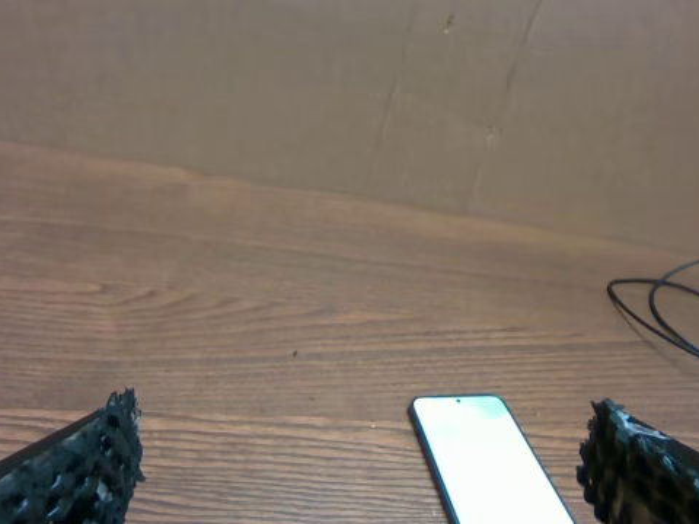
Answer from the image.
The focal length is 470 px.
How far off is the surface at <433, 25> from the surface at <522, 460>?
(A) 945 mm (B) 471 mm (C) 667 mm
(B) 471 mm

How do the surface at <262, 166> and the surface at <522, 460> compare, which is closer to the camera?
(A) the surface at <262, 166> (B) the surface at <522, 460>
(B) the surface at <522, 460>

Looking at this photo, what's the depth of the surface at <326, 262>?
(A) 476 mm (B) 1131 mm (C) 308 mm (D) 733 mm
(A) 476 mm

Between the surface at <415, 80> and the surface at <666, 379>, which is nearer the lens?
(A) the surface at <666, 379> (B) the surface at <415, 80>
(A) the surface at <666, 379>

